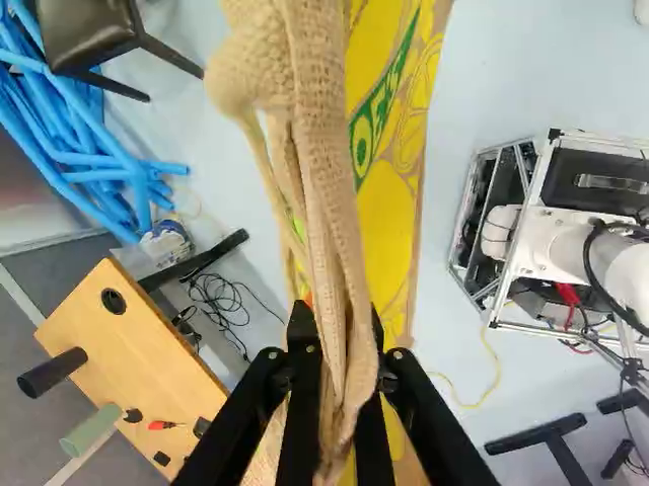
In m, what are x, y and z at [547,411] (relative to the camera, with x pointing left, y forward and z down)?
(-1.226, 1.378, 0.932)

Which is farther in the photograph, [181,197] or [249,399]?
[181,197]

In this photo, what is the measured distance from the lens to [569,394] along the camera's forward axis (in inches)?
52.26

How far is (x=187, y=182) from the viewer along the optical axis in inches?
53.42

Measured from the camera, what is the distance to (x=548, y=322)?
74.7cm

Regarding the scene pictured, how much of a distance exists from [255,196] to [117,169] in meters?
0.704

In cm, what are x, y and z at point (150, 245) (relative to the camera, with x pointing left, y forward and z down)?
(96.2, 125.4, -3.1)

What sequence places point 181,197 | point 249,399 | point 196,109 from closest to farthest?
point 249,399, point 196,109, point 181,197

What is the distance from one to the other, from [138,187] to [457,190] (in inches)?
61.35

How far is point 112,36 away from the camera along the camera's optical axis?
2.618 ft

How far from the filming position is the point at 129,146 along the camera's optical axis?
1.347 m

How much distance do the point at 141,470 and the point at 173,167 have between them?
1395mm

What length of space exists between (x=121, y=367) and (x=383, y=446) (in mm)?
1162

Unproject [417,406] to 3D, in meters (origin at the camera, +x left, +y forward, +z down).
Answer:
(-0.034, 0.100, 0.065)

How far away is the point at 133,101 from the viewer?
49.90 inches

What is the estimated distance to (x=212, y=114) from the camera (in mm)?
1215

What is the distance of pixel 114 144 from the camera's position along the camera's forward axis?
113.6cm

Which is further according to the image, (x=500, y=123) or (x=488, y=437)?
(x=488, y=437)

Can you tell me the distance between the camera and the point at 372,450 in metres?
0.084

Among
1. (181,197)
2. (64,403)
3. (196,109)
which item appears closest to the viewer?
(64,403)

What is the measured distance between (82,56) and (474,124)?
1558mm

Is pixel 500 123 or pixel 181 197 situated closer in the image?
pixel 500 123

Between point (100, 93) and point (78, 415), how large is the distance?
5.065 ft
